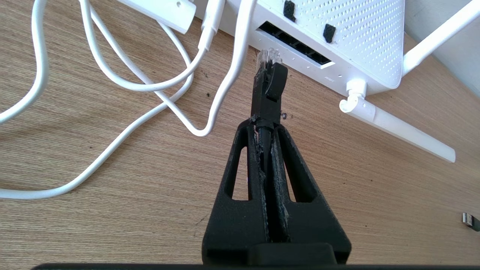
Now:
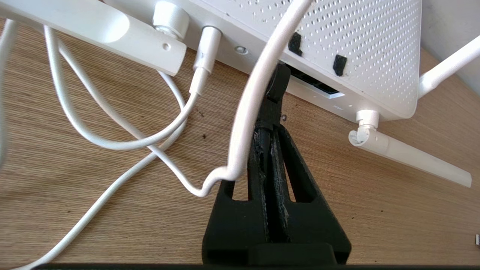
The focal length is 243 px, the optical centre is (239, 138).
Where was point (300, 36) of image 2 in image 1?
[293, 4]
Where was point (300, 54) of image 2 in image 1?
[294, 21]
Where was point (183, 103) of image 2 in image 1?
[190, 61]
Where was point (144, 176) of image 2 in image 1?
[155, 123]
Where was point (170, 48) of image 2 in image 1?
[182, 6]
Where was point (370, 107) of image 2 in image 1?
[358, 76]
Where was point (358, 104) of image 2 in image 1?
[347, 73]
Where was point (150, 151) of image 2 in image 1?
[161, 102]
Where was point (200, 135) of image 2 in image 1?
[204, 93]
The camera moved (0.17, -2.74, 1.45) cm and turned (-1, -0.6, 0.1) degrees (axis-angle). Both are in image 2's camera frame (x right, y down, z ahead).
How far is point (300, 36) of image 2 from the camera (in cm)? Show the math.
Match in image 1: (293, 4)
Lens distortion: small
Without the rotation = (293, 4) rotated by (1, 0.6, -0.1) degrees = (296, -2)
Disparity in y = -2 − 36 = -38 px
Pixels from centre = -2 − 138 = -140 px
Depth = (focal length × move down − pixels from centre × move ahead) ÷ disparity = (243 × (-2.74) − (-140) × 1.45) ÷ (-38) = (-665.82 − (-203)) ÷ (-38) = -462.82 ÷ (-38) = 12.2 cm
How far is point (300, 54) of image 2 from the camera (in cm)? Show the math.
Match in image 1: (294, 21)
Lens distortion: small
Without the rotation = (294, 21) rotated by (1, 0.6, -0.1) degrees = (297, 15)
Disparity in y = 15 − 54 = -39 px
Pixels from centre = 15 − 138 = -123 px
Depth = (focal length × move down − pixels from centre × move ahead) ÷ disparity = (243 × (-2.74) − (-123) × 1.45) ÷ (-39) = (-665.82 − (-178.35)) ÷ (-39) = -487.47 ÷ (-39) = 12.5 cm
